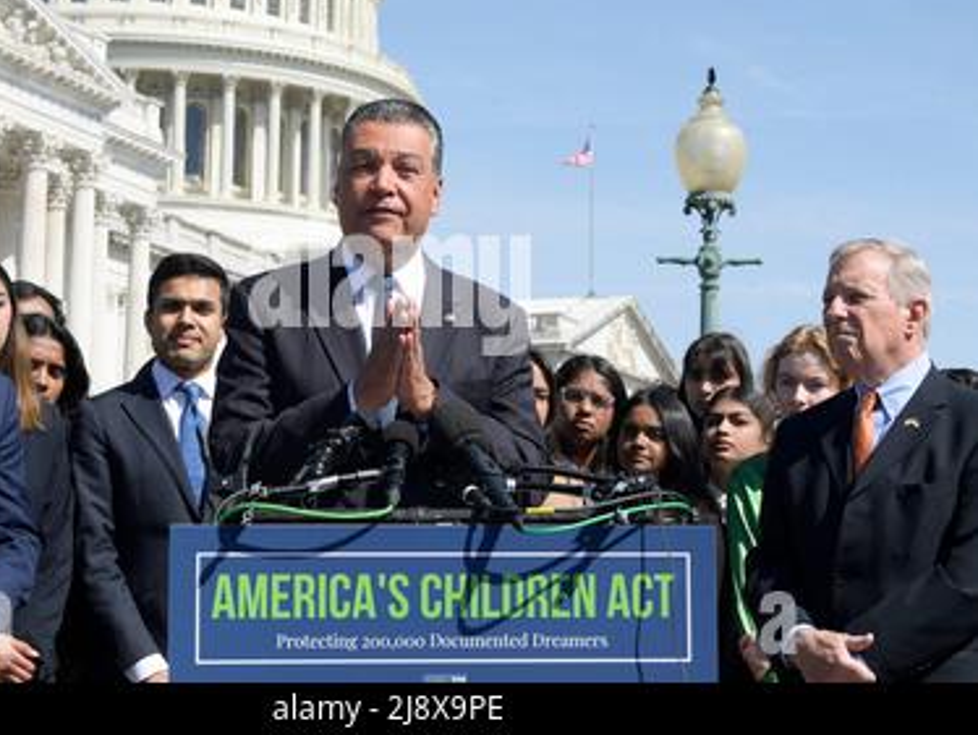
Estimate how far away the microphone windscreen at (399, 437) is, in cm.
449.2
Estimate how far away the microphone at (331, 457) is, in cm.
441.0
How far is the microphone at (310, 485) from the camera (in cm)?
413.3
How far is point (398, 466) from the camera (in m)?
4.449
